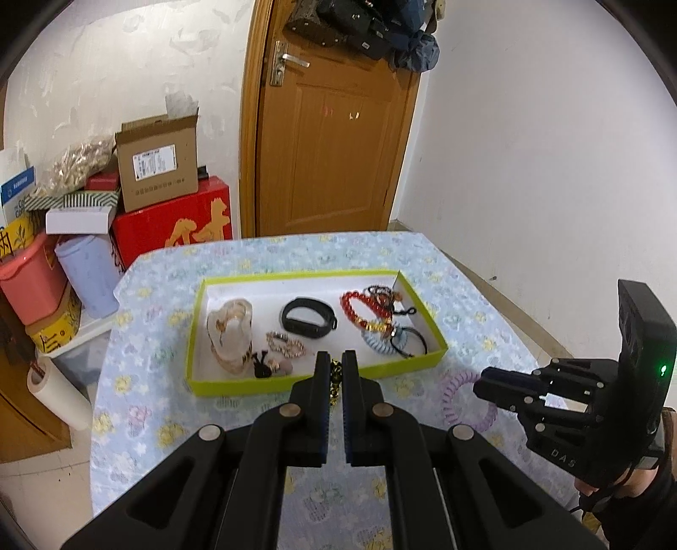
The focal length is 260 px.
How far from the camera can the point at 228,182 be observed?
866 mm

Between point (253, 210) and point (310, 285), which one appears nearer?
point (310, 285)

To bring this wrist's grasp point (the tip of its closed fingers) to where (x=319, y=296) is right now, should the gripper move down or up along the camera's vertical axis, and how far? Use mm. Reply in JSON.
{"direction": "up", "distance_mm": 26}

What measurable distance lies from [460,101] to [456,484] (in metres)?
1.486

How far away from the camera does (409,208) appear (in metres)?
1.494

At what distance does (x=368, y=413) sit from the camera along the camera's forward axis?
0.251 feet

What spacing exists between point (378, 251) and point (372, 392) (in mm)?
405

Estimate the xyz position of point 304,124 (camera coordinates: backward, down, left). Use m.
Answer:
(-0.858, -0.644, 0.118)

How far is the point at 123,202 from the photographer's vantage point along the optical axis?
0.533 metres

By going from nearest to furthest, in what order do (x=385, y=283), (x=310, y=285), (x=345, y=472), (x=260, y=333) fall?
1. (x=345, y=472)
2. (x=260, y=333)
3. (x=310, y=285)
4. (x=385, y=283)

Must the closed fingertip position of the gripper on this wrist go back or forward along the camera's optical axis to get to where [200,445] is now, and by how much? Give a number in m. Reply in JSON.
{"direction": "back", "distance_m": 0.074}

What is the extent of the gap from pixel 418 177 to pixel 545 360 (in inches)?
48.69

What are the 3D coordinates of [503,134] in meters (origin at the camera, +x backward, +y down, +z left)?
(-0.861, -0.729, -0.785)

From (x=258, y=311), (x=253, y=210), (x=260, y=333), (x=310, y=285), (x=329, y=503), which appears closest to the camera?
(x=329, y=503)

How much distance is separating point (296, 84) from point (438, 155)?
2.793ft

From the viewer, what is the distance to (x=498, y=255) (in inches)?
44.45

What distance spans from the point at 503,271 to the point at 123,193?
1.591m

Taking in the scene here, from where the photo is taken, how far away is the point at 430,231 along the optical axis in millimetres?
1432

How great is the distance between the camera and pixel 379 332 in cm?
31.4

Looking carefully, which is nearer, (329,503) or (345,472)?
(329,503)

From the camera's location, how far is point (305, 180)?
1.036 metres

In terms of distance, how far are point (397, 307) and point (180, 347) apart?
290mm

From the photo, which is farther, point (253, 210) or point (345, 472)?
point (253, 210)

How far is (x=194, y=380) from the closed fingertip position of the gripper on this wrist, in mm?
153

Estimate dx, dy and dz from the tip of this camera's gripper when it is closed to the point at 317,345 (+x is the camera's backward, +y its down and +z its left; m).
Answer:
(-0.161, 0.028, 0.019)

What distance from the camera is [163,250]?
0.396 m

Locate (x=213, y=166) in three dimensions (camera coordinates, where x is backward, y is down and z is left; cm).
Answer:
(-79.0, -44.7, 44.0)
